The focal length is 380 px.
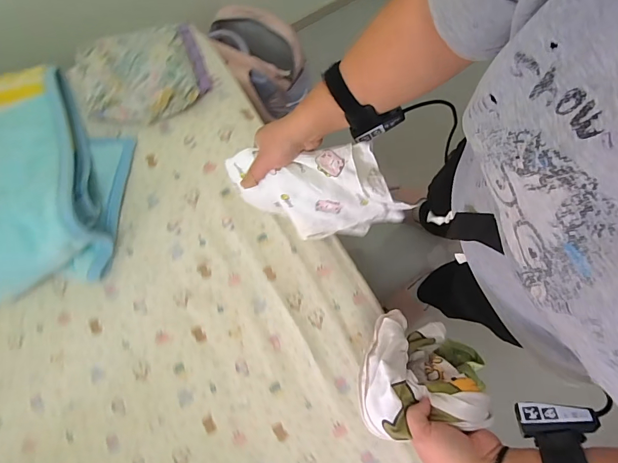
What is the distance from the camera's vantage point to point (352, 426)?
678 mm

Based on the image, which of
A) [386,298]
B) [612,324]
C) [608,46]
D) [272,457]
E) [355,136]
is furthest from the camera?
[386,298]

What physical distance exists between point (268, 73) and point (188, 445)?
878 mm

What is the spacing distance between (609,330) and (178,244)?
0.689 meters

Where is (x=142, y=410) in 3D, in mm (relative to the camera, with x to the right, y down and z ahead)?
(-288, 309, 703)

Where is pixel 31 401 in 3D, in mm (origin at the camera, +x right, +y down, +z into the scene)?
(-480, 294, 714)

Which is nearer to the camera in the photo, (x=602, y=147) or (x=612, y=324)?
(x=602, y=147)

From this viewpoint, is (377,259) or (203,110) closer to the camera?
(203,110)

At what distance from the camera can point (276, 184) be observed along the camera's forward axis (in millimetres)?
511

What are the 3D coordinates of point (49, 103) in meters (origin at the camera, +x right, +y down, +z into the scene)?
(-0.494, -0.247, 0.753)

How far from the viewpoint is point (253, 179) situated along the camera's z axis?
50.6 centimetres

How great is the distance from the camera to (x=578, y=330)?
9.12 inches

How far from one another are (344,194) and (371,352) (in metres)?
0.208

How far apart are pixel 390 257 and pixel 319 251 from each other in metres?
0.509

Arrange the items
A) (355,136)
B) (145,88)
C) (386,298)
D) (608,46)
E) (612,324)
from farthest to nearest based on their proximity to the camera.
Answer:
(386,298) → (145,88) → (355,136) → (612,324) → (608,46)

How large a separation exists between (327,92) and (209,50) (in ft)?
1.952

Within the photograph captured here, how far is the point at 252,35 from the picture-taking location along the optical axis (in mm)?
1060

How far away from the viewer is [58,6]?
1.137 metres

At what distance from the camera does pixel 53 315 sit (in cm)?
74.0

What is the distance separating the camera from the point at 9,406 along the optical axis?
71.7 centimetres

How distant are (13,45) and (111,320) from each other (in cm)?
96.4

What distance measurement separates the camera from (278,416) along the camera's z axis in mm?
686
